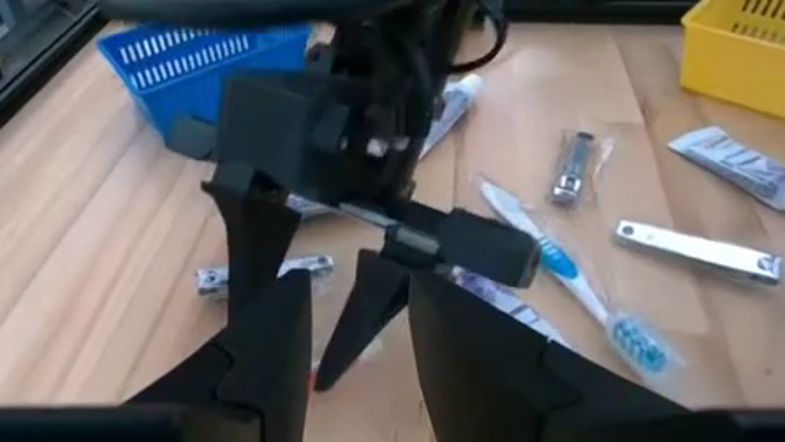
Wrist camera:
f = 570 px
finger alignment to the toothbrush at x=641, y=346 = right: 15.3 centimetres; down: 10.8 centimetres
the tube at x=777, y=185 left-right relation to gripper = right
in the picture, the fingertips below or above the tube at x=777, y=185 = below
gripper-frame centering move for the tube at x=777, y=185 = right: 27.4 centimetres; down: 5.4 centimetres
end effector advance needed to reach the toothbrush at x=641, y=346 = 14.3 centimetres
